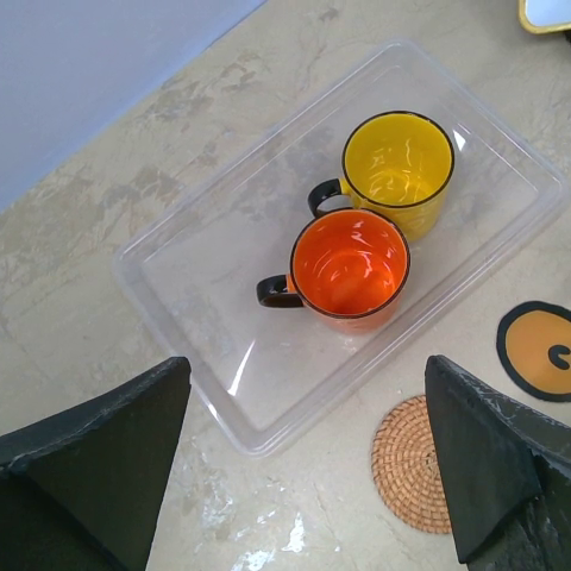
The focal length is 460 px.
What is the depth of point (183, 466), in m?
0.401
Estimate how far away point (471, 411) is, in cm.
10.1
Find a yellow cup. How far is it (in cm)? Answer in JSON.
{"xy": [399, 157], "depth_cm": 42.4}
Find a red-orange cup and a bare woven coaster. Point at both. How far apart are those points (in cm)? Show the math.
Red-orange cup: pixel (351, 256), depth ≈ 41.7 cm
Bare woven coaster: pixel (403, 458), depth ≈ 38.1 cm
Offset across the image ≈ 17.4 cm
Depth offset = 41.7 - 38.1 = 3.6 cm
Distance = √(offset across the image² + depth offset²) = √(17.4² + 3.6²) = 17.8 cm
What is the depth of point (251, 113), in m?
0.496
